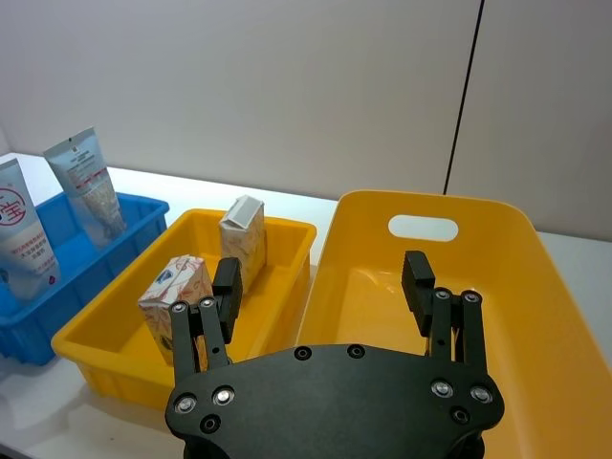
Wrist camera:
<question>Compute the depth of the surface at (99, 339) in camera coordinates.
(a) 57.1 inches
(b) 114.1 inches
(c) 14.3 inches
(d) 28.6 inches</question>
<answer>(c)</answer>
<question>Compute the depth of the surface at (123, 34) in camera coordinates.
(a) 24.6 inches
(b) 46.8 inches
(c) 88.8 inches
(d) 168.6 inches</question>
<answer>(a)</answer>
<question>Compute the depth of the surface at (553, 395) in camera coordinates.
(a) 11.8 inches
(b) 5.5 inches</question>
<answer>(a)</answer>
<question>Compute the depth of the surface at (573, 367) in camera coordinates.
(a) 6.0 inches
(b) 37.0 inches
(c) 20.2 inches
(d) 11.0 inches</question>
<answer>(d)</answer>
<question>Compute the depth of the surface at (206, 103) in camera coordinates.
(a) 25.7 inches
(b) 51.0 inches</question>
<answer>(a)</answer>
